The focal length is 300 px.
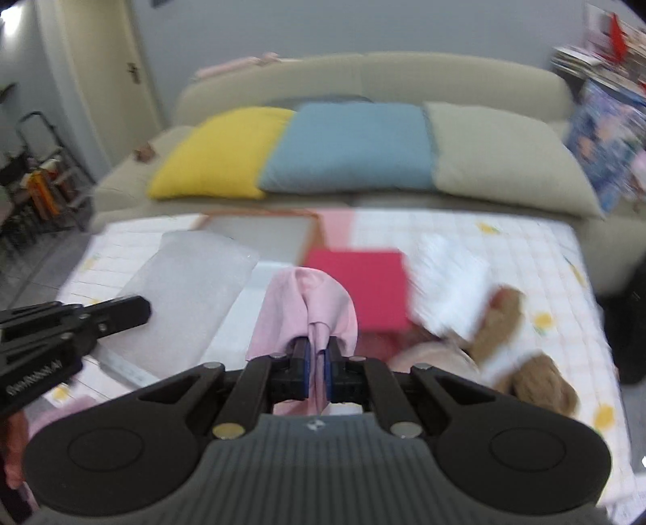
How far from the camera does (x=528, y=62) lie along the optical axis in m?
0.91

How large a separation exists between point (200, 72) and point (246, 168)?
1.09 meters

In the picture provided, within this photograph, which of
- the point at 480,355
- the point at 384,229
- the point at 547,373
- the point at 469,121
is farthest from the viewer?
the point at 469,121

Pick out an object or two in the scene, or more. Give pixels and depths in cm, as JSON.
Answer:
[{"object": "red-lidded box", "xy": [359, 282], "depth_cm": 34.0}, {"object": "checked table", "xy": [525, 250], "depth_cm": 48.6}]

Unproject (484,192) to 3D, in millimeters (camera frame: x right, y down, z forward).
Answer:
(353, -172, 566)

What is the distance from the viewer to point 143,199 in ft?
3.00

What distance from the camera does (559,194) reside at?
1.656 ft

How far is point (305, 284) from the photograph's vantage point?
0.493ft

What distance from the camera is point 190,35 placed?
114.3 centimetres

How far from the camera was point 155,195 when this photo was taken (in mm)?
831

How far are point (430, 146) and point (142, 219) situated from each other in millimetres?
826

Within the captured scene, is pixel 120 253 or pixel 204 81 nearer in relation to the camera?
pixel 120 253

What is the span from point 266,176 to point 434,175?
38.9 cm

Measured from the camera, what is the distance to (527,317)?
1.281 feet

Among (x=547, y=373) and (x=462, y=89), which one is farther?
(x=462, y=89)

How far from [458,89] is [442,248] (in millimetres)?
1046

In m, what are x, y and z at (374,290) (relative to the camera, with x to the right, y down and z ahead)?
(0.059, 0.020, 0.328)

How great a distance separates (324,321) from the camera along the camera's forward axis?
5.41 inches
